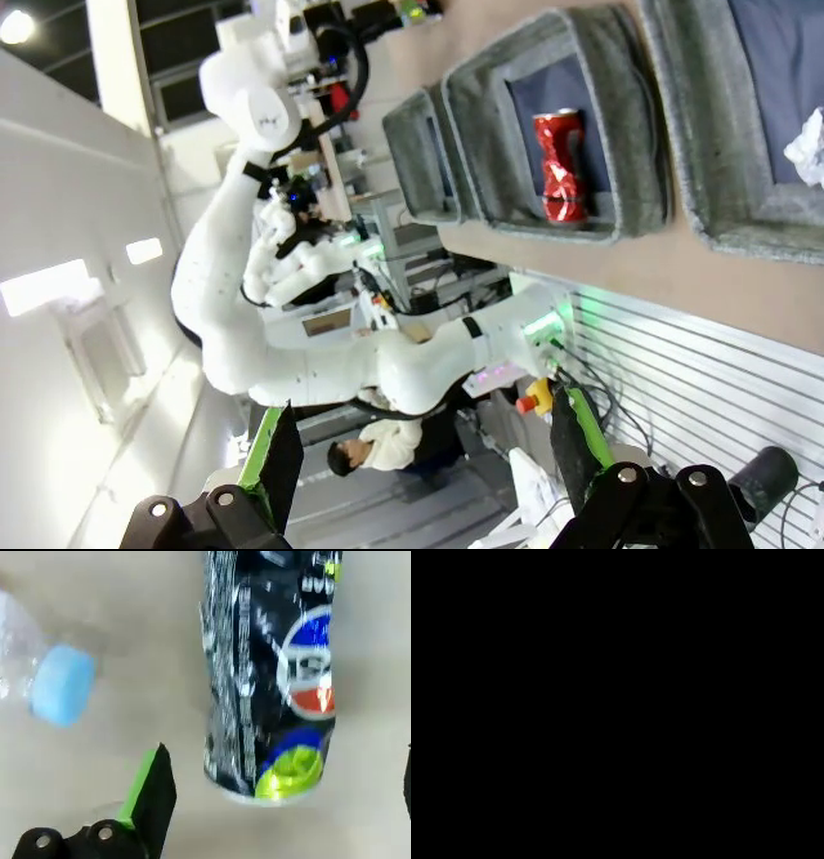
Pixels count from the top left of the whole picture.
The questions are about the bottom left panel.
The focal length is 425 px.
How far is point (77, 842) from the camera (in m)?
0.093
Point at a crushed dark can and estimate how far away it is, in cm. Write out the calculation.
Location: (272, 652)
Edges: (201, 645), (329, 645)
Apparent size = 329 - 201 = 128 px
True size ≈ 4.6 cm
Depth = focal length · true size / apparent size = 425 · 4.6 / 128 = 15.3 cm
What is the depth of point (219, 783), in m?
0.159
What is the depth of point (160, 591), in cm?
18.0
